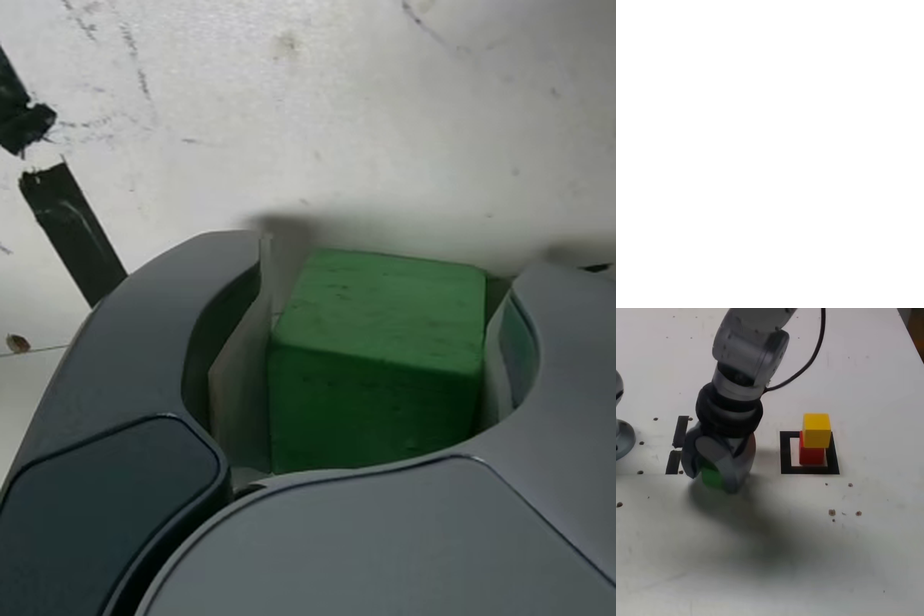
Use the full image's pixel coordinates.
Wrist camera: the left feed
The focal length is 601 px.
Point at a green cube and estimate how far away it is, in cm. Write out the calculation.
Location: (377, 349)
Endpoints: (268, 360), (483, 366)
Apparent size = √((483 - 268)² + (366 - 360)²) = 215 px
Physical size ≈ 3.8 cm
Depth = focal length · physical size / apparent size = 601 · 3.8 / 215 = 10.6 cm
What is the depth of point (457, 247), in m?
0.130
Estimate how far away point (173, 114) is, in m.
0.134
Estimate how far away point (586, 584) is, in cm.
5.2
